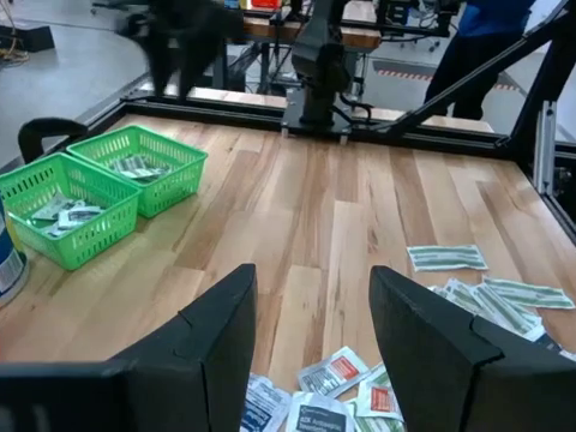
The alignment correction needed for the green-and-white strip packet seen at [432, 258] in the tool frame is 0.17m right and 0.15m down.
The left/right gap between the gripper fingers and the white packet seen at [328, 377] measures 0.03m right.
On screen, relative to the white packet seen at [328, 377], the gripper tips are higher.
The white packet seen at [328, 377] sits 0.33m from the camera.
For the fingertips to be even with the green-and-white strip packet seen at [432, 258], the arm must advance 0.33m.
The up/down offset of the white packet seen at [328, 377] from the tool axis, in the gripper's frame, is 0.18m down.
